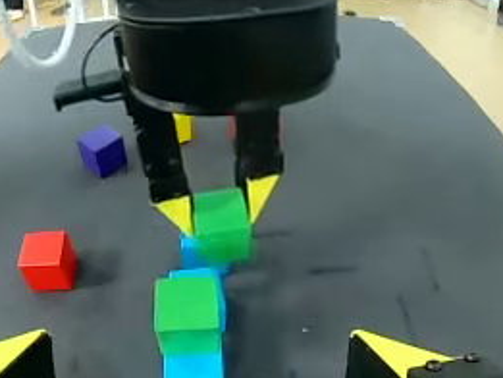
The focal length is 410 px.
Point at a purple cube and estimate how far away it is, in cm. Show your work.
Pixel: (101, 149)
Opposite edges: (93, 130), (114, 173)
Size in pixels = sqrt((114 - 93)^2 + (173 - 130)^2) = 48 px
Actual size ≈ 4.2 cm
Depth = focal length * actual size / size in pixels = 410 * 4.2 / 48 = 35.9 cm
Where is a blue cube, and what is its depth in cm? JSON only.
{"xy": [195, 373], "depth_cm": 19.1}
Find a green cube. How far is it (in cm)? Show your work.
Pixel: (187, 303)
Opposite edges: (155, 316), (218, 316)
Size in pixels = 218 - 155 = 63 px
Actual size ≈ 3.0 cm
Depth = focal length * actual size / size in pixels = 410 * 3.0 / 63 = 19.5 cm
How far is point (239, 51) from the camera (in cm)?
9.9
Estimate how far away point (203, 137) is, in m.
0.387
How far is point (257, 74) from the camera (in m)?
0.103
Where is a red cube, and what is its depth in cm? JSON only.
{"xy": [45, 257], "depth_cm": 24.6}
